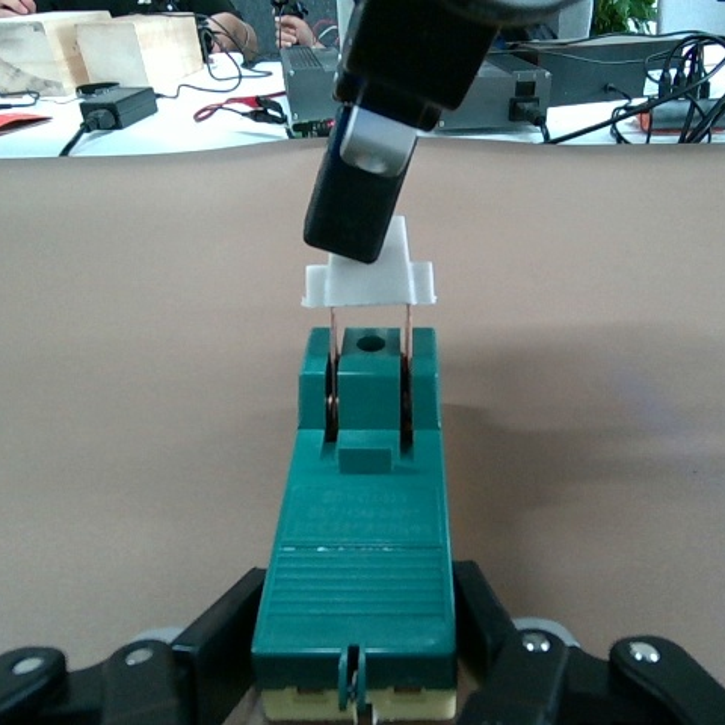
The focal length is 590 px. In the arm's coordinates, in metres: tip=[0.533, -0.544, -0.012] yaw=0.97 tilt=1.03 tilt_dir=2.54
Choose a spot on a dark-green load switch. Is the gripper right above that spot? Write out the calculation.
Dark-green load switch: at (354, 515)
Where the gripper would land: (363, 590)
Offset right in the image: about 0.000 m
Offset up in the image: about 0.000 m
Image right, in the arm's axes = (cos(yaw), sin(yaw)) = (cos(0.97), sin(0.97)) = (0.565, 0.825)
Image up, in the arm's axes = (-sin(yaw), cos(yaw)) = (-0.825, 0.565)
Move = offset right * image right + offset up * image up = 0.000 * (0.565, 0.825) + 0.000 * (-0.825, 0.565) = (0.000, 0.000) m
New position = tip + move = (0.533, -0.544) + (0.000, 0.000) = (0.533, -0.544) m
Length of the move = sqrt(0.000^2 + 0.000^2) = 0.000 m
Lined up (within 0.02 m)? 0.000 < 0.02, so yes
